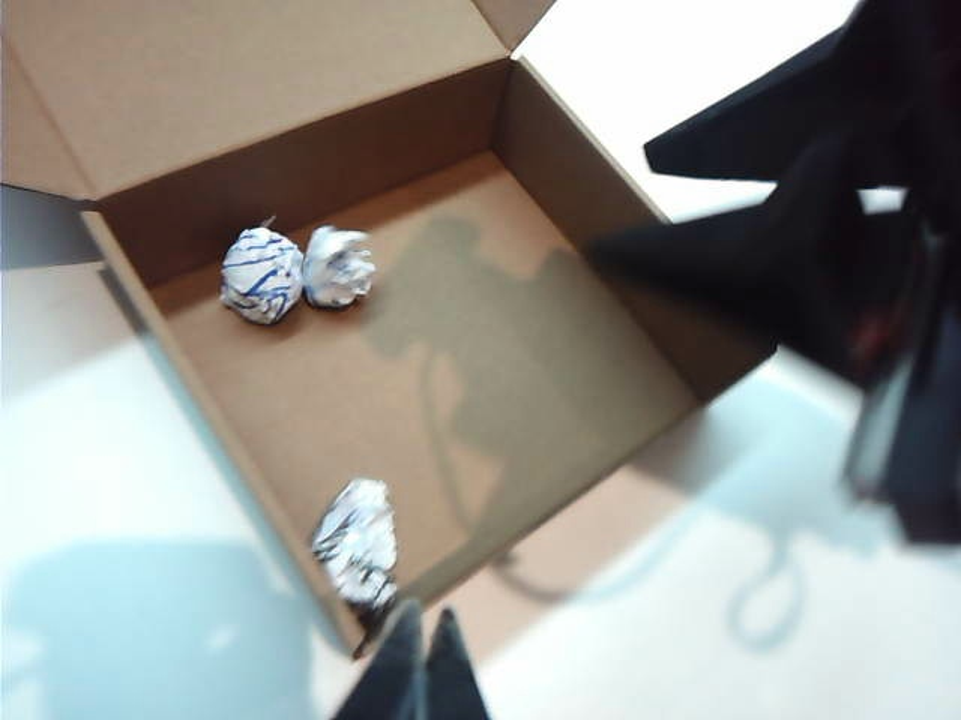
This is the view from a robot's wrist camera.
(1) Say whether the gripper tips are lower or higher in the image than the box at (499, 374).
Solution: In the image, the gripper tips appear lower than the box at (499, 374).
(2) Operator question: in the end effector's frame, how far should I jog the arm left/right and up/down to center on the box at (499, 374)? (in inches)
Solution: It's 0.4 inches to the right and 3.2 inches down.
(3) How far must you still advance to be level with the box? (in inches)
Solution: Close to 8.4 inches.
